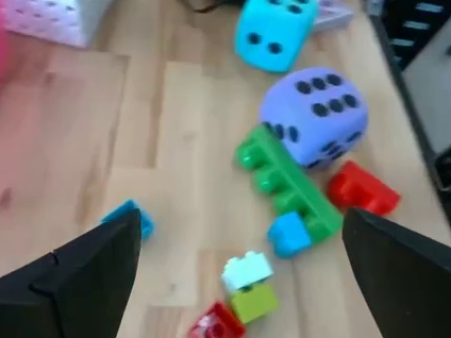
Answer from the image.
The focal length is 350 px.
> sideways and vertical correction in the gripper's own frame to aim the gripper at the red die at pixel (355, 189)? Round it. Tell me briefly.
The gripper should go 13 cm right and 9 cm down.
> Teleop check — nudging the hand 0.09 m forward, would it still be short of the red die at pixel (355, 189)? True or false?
True
